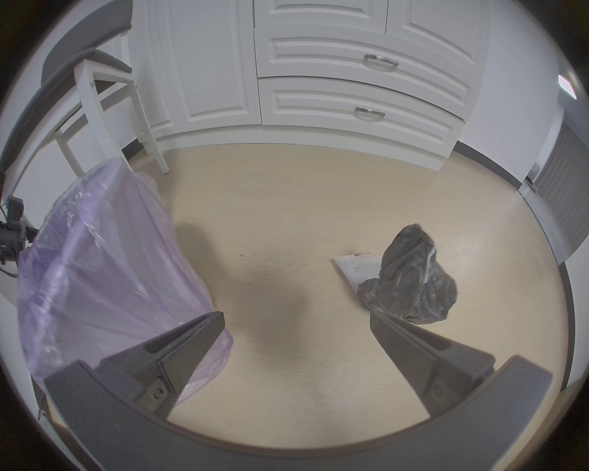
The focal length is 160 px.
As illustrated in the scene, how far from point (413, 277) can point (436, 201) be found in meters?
0.487

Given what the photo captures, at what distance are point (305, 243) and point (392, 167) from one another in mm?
497

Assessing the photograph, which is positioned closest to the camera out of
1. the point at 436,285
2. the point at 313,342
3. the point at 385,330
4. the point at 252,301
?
the point at 385,330

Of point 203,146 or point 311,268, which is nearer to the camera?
point 311,268

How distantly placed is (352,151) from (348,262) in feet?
1.755

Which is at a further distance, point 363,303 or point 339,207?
point 339,207

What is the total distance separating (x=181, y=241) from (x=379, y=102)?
73.3cm

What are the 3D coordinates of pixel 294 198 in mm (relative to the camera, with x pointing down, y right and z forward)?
(-96, 1, 407)

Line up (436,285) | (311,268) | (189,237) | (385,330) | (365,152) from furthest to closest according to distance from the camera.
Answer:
(365,152) → (189,237) → (311,268) → (436,285) → (385,330)

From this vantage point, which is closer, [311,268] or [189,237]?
[311,268]

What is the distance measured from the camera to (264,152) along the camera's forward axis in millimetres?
573

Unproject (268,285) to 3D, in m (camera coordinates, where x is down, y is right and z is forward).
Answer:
(0.089, -0.046, 0.276)

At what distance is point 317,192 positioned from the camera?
42.3 cm

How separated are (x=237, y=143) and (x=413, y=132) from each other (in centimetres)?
73.8

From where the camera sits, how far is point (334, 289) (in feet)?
0.884

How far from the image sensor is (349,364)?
196mm

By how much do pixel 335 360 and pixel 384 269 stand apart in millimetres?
159

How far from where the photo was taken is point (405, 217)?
372mm

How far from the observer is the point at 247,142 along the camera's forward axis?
63.4 cm

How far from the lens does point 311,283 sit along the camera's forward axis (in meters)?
0.277

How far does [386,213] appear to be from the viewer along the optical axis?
379mm

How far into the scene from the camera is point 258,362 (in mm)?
201

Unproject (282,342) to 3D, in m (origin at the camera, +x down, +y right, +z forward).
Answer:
(0.166, -0.018, 0.220)
